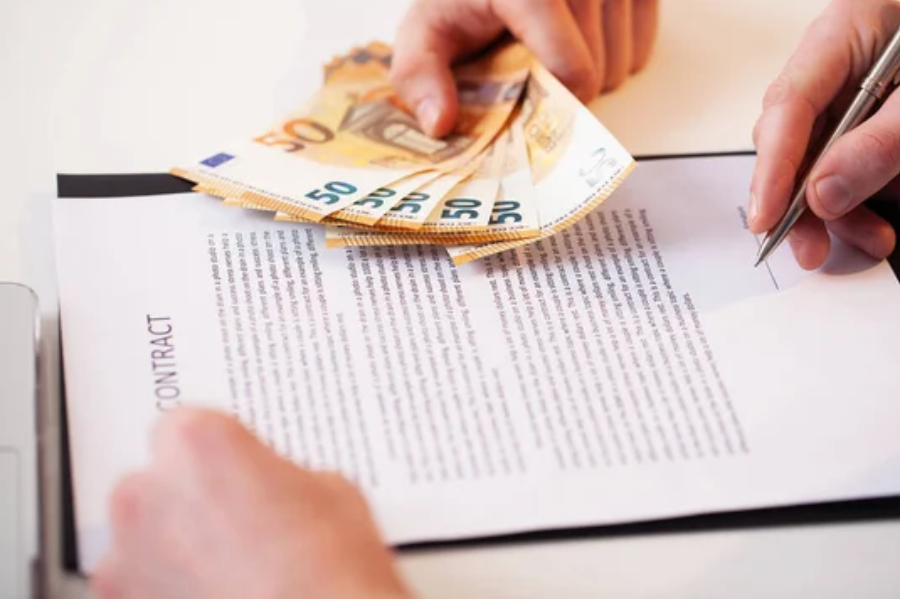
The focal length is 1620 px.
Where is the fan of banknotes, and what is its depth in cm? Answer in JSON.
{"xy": [421, 174], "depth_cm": 62.2}
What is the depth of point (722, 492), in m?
0.516
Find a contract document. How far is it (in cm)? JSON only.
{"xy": [513, 365], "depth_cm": 54.8}
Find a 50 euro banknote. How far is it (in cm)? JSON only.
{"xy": [364, 143], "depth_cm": 64.6}
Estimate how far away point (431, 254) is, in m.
0.592
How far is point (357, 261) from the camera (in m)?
0.587
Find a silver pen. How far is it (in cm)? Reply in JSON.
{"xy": [878, 81], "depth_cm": 58.9}
